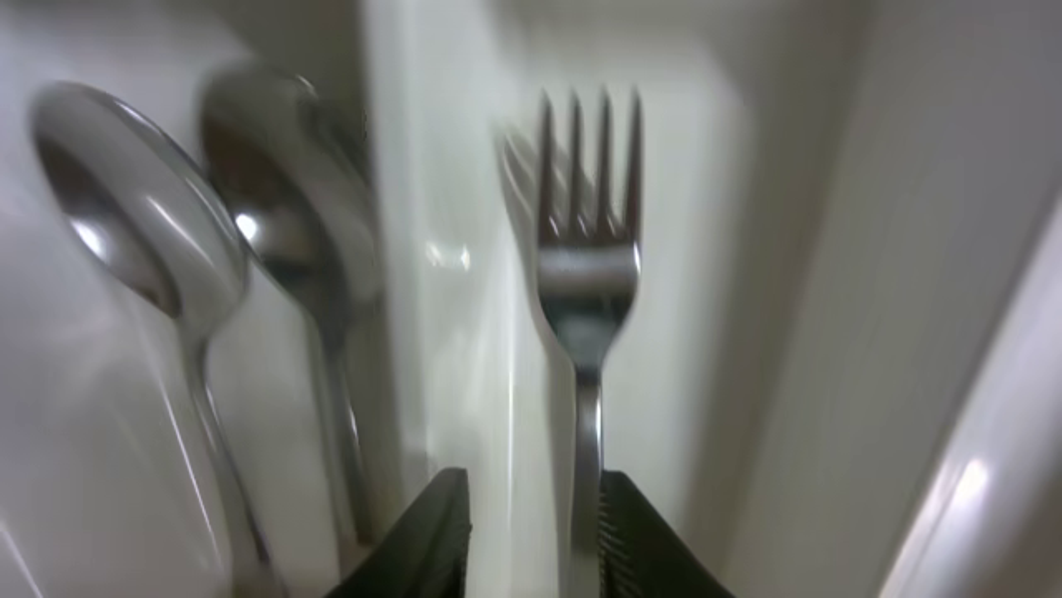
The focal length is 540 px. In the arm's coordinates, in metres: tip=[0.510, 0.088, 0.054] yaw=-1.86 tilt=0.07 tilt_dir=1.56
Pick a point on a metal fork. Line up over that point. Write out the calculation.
Metal fork: pixel (588, 243)
Spot straight below the gripper: (541, 330)
Error right in the picture ≈ 0.012 m
Error up in the picture ≈ 0.027 m
Picture right, in the arm's axes = (cos(yaw), sin(yaw)) = (cos(-1.86), sin(-1.86)) = (-0.285, -0.958)
Picture up, in the arm's axes = (-sin(yaw), cos(yaw)) = (0.958, -0.285)
Move = error right × picture right + error up × picture up = 0.012 × (-0.285, -0.958) + 0.027 × (0.958, -0.285) = (0.022, -0.019) m
New position = tip + move = (0.510, 0.088) + (0.022, -0.019) = (0.532, 0.069) m
Distance to move = √(0.022² + (-0.019)²) = 0.029 m
Lined up before the move (within 0.02 m)? 0.029 ≥ 0.02, so no
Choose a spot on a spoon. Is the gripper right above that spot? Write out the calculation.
Spoon: pixel (141, 208)
Spot straight below the gripper: (541, 330)
Error right in the picture ≈ -0.090 m
Error up in the picture ≈ 0.038 m
Picture right, in the arm's axes = (cos(yaw), sin(yaw)) = (cos(-1.86), sin(-1.86)) = (-0.285, -0.958)
Picture up, in the arm's axes = (-sin(yaw), cos(yaw)) = (0.958, -0.285)
Move = error right × picture right + error up × picture up = -0.090 × (-0.285, -0.958) + 0.038 × (0.958, -0.285) = (0.062, 0.075) m
New position = tip + move = (0.510, 0.088) + (0.062, 0.075) = (0.572, 0.163) m
Distance to move = √(0.062² + 0.075²) = 0.097 m
Lined up (within 0.02 m)? 0.097 ≥ 0.02, so no
